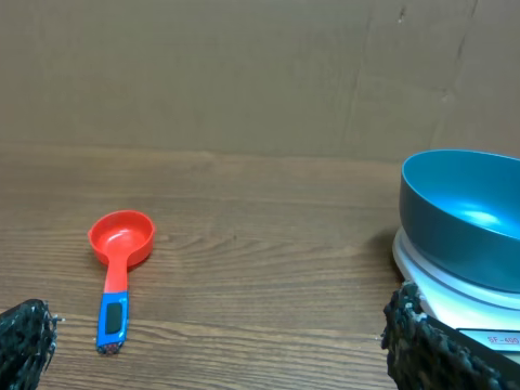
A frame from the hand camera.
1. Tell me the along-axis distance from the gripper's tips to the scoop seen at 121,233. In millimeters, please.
254 mm.
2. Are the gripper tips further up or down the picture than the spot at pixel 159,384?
Up.
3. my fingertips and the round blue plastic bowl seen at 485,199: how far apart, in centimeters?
39.9 cm.
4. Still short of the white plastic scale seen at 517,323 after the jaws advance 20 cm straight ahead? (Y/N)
N.
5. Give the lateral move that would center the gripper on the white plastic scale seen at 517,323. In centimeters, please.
23.5 cm right.
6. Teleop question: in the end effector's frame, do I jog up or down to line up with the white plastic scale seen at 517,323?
Down.
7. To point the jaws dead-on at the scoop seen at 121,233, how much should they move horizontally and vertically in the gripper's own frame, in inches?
4.3 in left / 5.2 in down.
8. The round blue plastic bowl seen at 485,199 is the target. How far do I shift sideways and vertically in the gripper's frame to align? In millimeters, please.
283 mm right / 97 mm down.
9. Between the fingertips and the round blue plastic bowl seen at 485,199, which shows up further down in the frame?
The fingertips.
